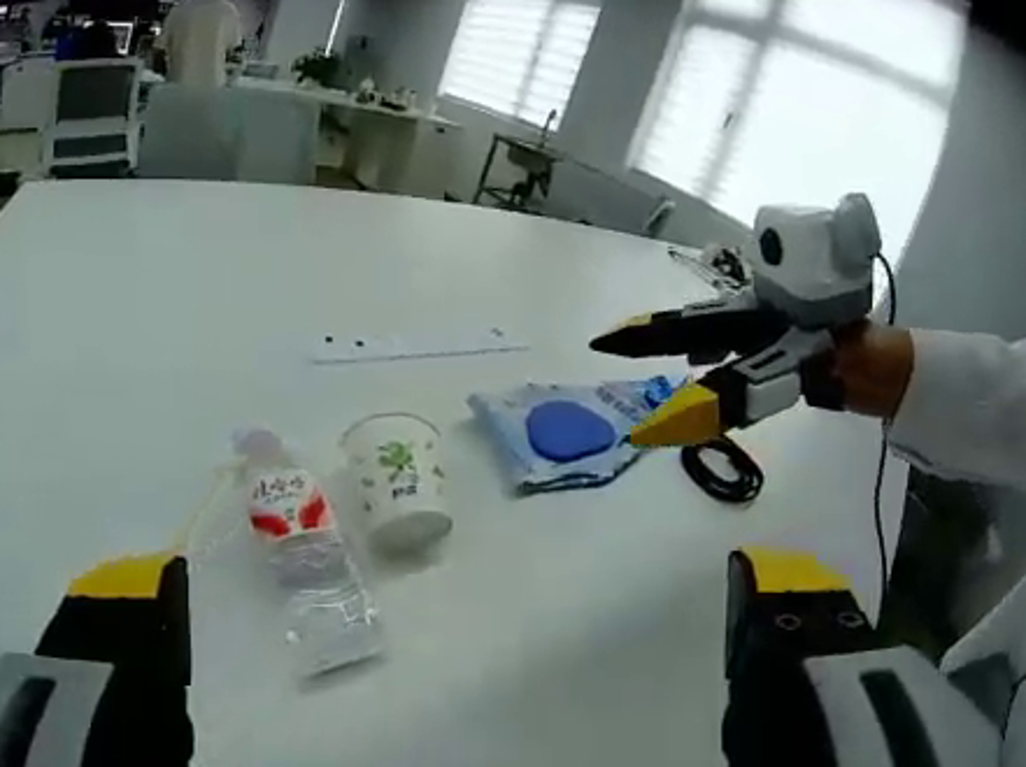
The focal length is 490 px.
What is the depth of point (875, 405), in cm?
22.4
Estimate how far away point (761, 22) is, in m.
1.90
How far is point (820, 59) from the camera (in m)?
1.69
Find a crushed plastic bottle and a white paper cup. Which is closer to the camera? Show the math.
Crushed plastic bottle: at (329, 605), depth ≈ 21.8 cm
White paper cup: at (389, 449), depth ≈ 32.0 cm
Compare the depths: 21.8 < 32.0
Closer to the camera: crushed plastic bottle
